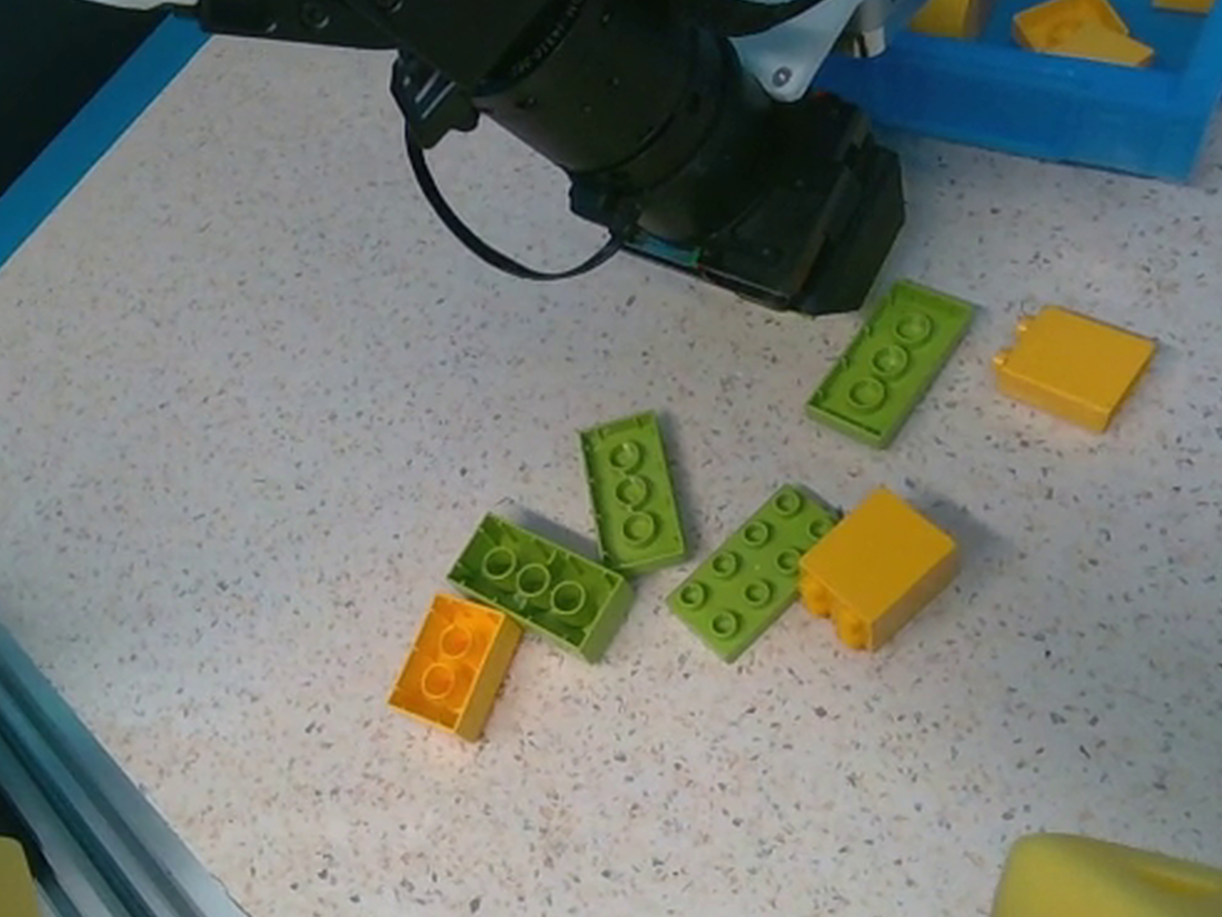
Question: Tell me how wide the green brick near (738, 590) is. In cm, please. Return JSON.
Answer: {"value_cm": 3.2}

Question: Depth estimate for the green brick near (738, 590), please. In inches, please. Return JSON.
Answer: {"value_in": 13.7}

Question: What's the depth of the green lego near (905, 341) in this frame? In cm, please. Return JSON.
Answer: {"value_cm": 36.1}

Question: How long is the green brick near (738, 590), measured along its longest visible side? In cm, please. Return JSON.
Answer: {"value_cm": 6.5}

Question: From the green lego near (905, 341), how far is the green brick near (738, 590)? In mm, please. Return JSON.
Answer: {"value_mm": 114}

